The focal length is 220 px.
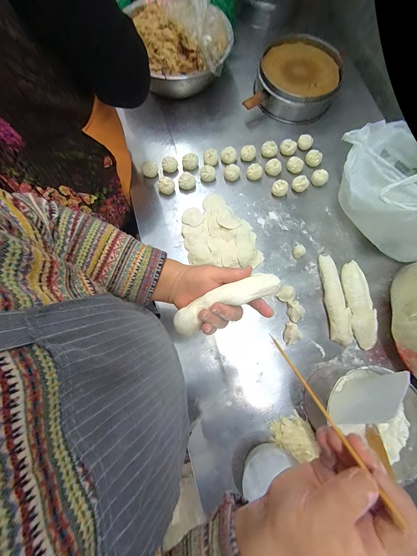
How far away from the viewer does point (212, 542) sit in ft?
0.68

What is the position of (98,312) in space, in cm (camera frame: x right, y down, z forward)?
(-10.8, 3.4, 22.0)

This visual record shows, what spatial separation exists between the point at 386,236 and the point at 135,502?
0.65 metres

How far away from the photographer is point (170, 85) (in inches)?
22.80

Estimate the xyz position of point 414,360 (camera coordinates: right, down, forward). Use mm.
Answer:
(401, 160, 436)

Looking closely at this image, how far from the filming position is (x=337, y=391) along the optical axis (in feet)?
1.42

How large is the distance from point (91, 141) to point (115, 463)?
0.51m

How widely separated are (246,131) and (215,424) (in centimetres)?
78.3

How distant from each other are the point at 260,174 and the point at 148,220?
0.32m

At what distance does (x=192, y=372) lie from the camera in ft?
1.61

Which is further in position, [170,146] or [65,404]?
[170,146]

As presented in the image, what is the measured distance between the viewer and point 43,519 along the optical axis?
0.413 ft

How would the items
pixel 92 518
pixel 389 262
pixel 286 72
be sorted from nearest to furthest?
1. pixel 92 518
2. pixel 389 262
3. pixel 286 72

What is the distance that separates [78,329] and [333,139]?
80.8 cm

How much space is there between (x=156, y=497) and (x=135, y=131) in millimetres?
757

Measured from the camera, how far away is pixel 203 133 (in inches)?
25.75

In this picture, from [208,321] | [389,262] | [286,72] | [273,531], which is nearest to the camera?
[273,531]

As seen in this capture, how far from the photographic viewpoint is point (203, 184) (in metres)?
0.61

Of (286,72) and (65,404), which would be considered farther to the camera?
(286,72)

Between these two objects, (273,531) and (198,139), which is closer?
(273,531)

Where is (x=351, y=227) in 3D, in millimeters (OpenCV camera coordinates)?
(372, -130, 581)

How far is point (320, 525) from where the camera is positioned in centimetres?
15.9

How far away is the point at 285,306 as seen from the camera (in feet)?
1.75
